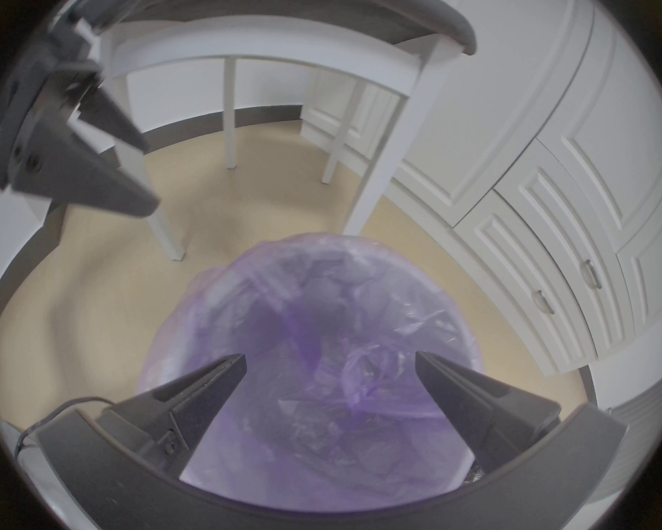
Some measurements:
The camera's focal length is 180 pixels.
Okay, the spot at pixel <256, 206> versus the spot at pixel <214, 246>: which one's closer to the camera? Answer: spot at pixel <214, 246>
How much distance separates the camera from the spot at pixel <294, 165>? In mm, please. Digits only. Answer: 624
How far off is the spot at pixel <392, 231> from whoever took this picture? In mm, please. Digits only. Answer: 567
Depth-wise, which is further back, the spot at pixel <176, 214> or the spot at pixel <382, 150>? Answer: spot at pixel <176, 214>
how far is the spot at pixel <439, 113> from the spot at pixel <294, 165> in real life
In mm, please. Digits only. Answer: 505
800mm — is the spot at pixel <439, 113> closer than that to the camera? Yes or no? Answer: Yes
